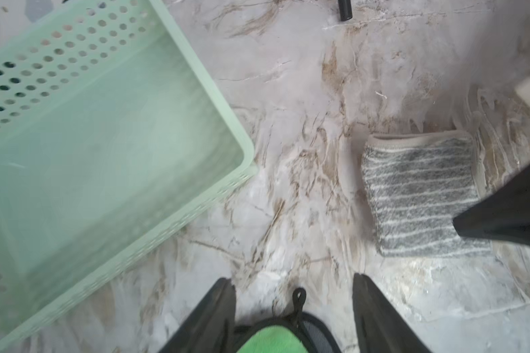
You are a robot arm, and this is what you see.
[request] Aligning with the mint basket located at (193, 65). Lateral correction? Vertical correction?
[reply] That's 97 mm to the left and 65 mm up.
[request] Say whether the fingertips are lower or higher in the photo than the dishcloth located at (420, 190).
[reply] The fingertips are lower in the photo.
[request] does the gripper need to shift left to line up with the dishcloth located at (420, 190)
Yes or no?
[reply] No.
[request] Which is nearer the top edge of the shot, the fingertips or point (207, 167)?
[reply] Point (207, 167) is closer to the top edge than the fingertips.
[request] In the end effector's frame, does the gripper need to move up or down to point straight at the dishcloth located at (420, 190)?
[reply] For pointing at the dishcloth located at (420, 190), the required vertical shift in the gripper's own frame is down.
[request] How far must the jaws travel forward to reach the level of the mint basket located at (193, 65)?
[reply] 168 mm forward.
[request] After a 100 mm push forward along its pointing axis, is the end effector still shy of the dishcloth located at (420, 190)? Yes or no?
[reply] Yes.
